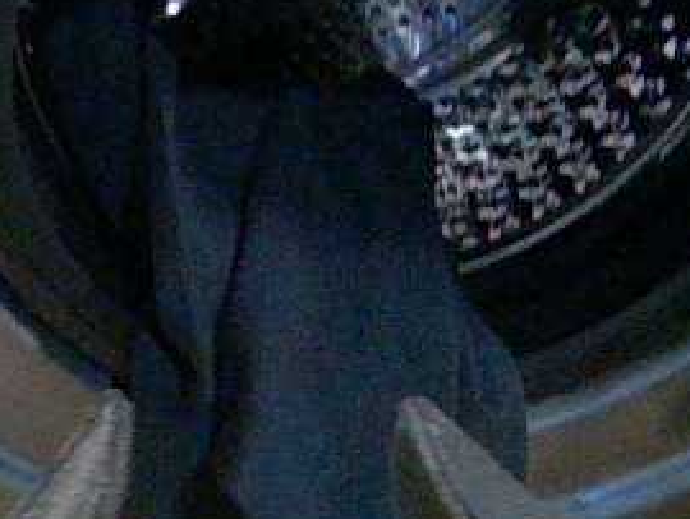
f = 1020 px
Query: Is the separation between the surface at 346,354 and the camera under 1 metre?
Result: yes
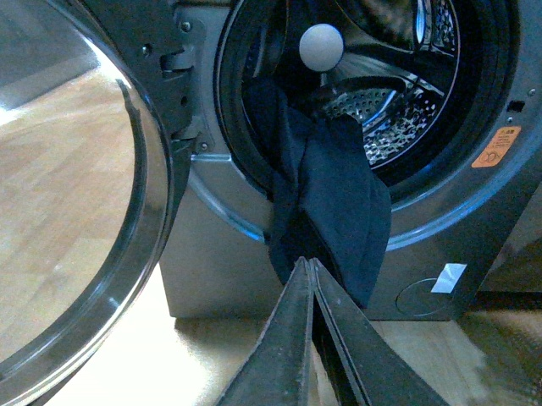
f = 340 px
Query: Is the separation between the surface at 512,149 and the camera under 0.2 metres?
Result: no
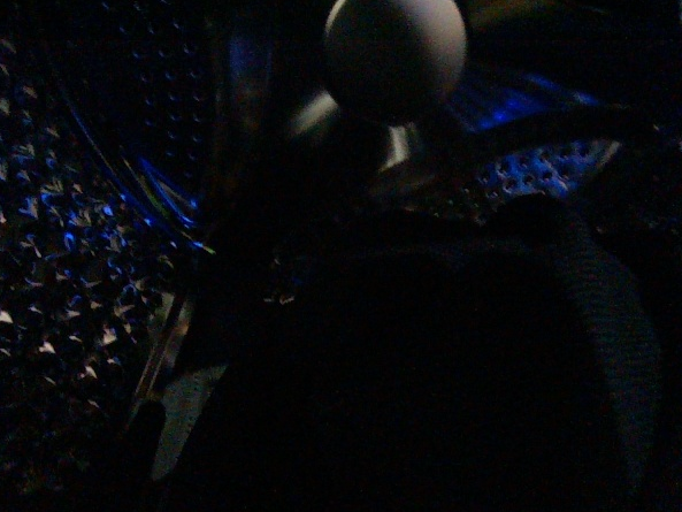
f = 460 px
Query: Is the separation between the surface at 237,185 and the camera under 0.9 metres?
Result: yes
